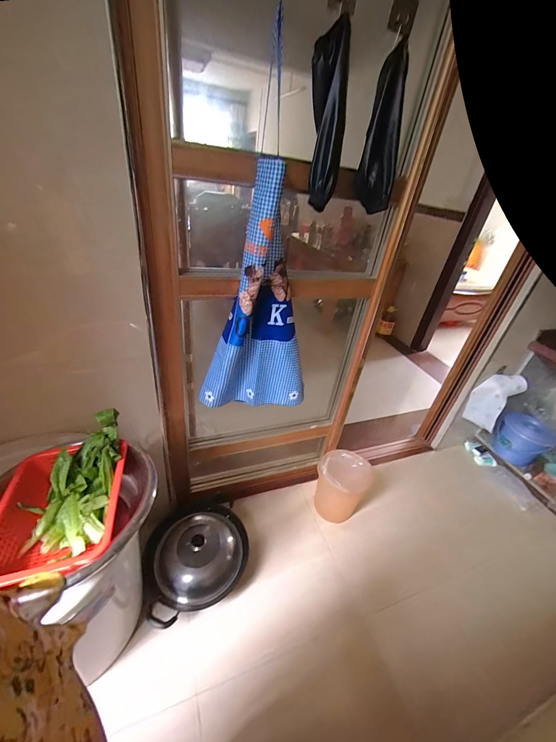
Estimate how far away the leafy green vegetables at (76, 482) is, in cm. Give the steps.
Endpoints: (105, 409), (72, 556)
True size ≈ 32.6 cm
Size in the image = √((105 - 72)² + (556 - 409)²) = 151 px
Focal length ≈ 300 px
Depth = focal length · true size / size in the image = 300 · 32.6 / 151 = 64.8 cm
